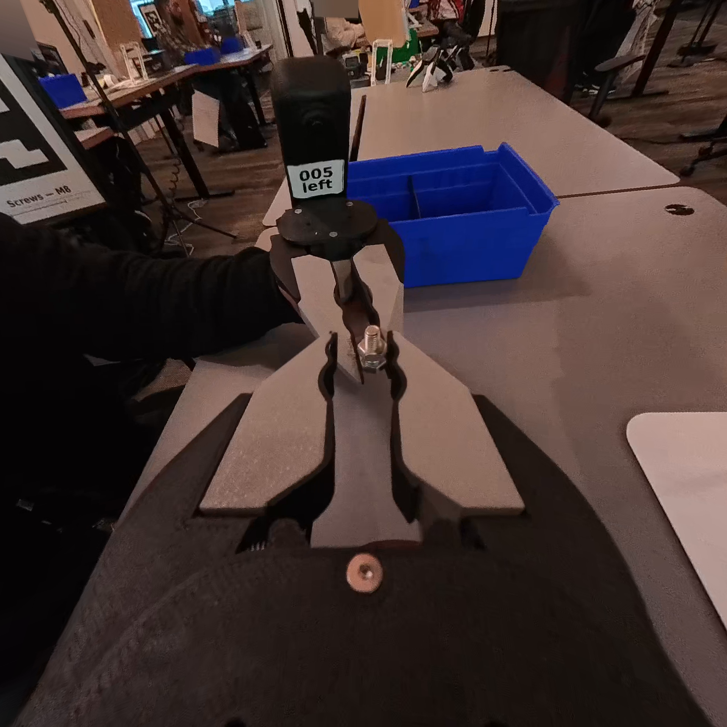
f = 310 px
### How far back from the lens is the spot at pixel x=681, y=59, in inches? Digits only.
149.7

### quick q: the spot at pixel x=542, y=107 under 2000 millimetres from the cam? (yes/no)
yes

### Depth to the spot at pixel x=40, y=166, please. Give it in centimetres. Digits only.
57.7

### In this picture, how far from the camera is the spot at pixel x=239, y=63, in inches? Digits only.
114.6

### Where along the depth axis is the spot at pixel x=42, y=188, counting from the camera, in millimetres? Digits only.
597

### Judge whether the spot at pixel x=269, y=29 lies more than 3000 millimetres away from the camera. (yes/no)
yes

